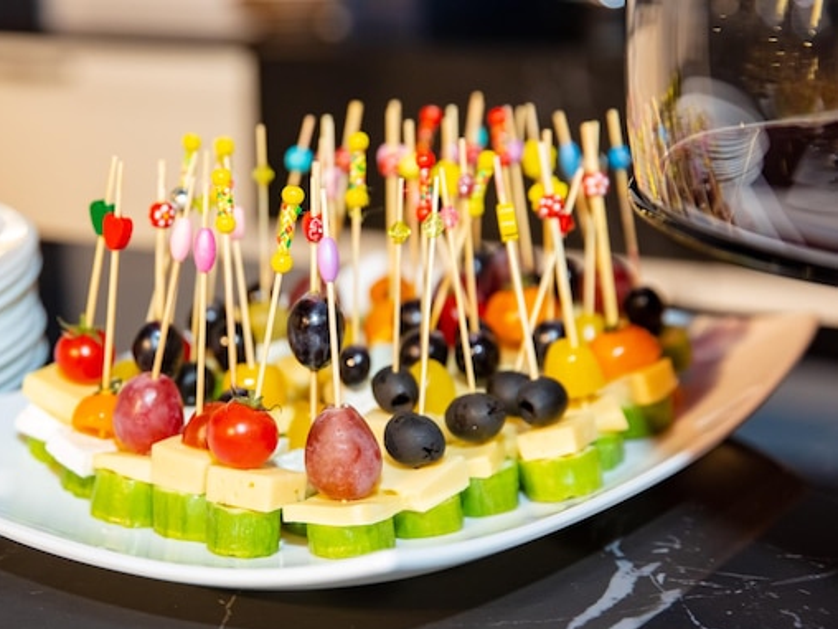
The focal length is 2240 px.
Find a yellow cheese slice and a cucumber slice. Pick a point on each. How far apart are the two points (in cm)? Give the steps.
Yellow cheese slice: at (342, 510), depth ≈ 64.9 cm
Cucumber slice: at (350, 539), depth ≈ 65.1 cm
Gap across the image ≈ 0.9 cm
Depth gap = 65.1 - 64.9 = 0.2 cm
Total distance = √(gap across the image² + depth gap²) = √(0.9² + 0.2²) = 0.9 cm
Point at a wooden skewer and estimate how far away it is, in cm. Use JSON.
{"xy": [112, 288], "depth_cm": 73.1}
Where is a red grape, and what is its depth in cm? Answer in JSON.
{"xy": [342, 454], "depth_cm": 65.3}
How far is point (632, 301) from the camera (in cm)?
80.8
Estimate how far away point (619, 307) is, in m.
0.83
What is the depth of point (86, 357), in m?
0.75
